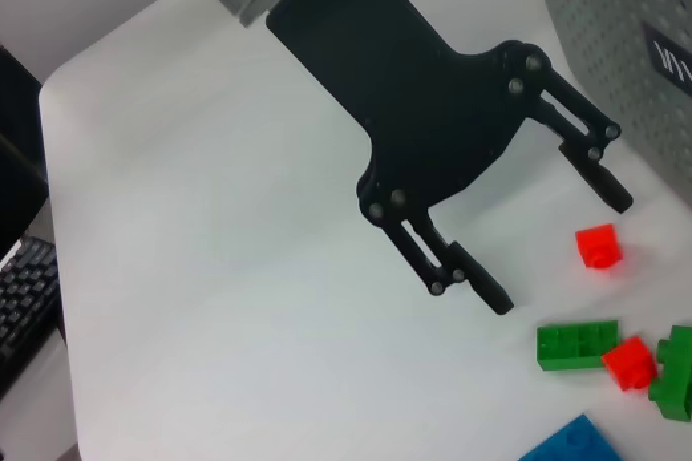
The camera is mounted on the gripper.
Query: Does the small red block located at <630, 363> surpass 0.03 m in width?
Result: No.
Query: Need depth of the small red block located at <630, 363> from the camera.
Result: 29.7 cm.
